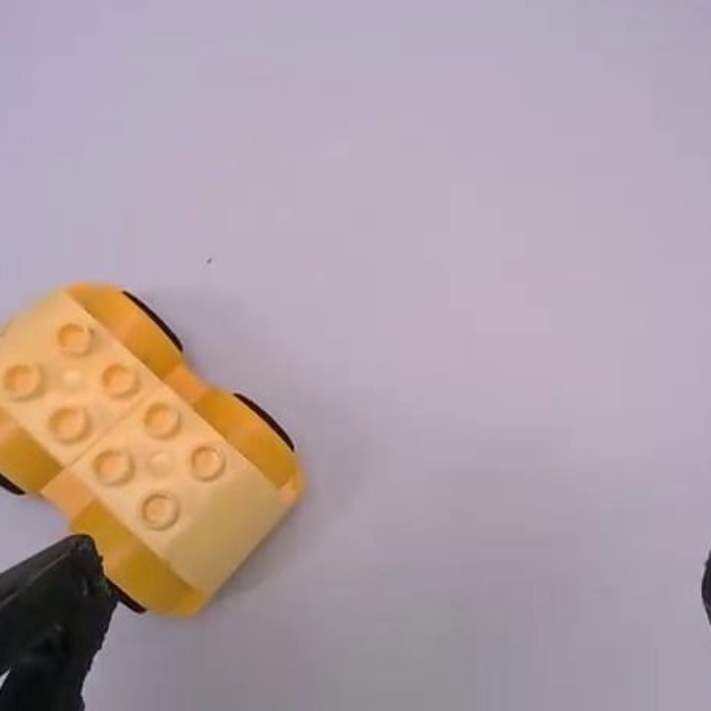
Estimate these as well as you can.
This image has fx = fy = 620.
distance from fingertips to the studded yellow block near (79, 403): 10.5cm.
